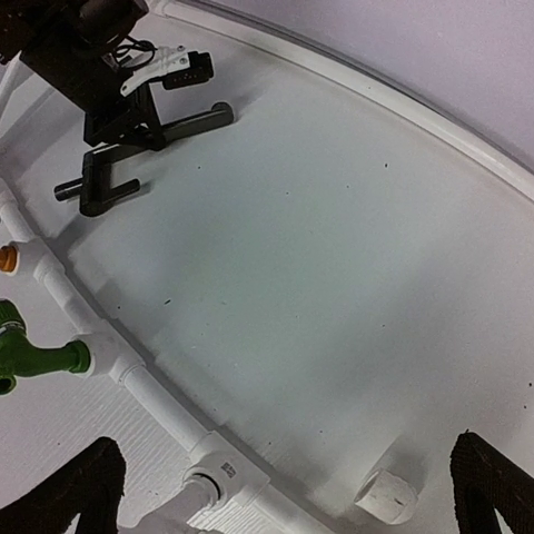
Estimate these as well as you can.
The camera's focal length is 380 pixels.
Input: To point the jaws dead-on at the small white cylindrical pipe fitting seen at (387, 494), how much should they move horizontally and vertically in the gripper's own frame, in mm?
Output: right 69 millimeters and down 160 millimeters
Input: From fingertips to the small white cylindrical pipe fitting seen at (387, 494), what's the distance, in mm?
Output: approx. 190 millimeters
